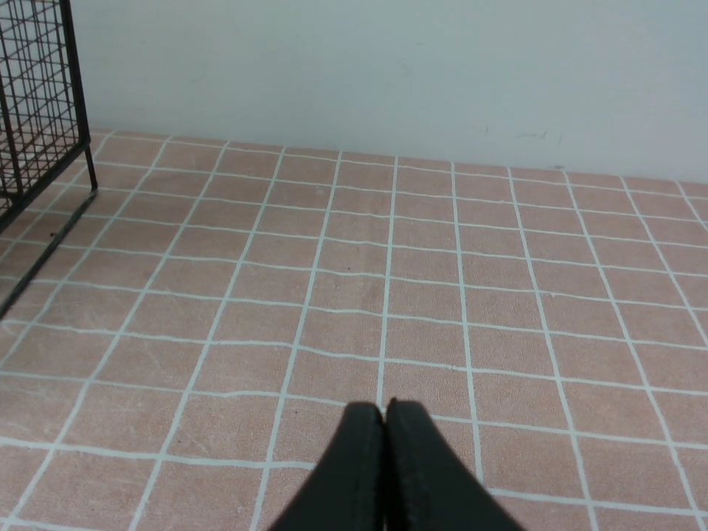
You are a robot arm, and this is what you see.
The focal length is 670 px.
> Please report the distance between the lens and pixel (223, 352).
Roughly 38.4 centimetres.
> From where this photo was taken, how far away is pixel (73, 314)?
Roughly 40.4 centimetres.
> What's the depth of pixel (464, 346) in this frame?
Roughly 40.1 centimetres.
> Is the distance from the camera to pixel (672, 257) smaller than the distance from the camera to pixel (363, 110)? (Y/N)
Y.
> From this vantage point, how far off is pixel (262, 204)?
Roughly 53.0 centimetres.
> distance camera pixel (125, 336)
Roughly 39.0 centimetres.
> Distance, pixel (73, 314) to pixel (125, 336)?
Roughly 4.0 centimetres.
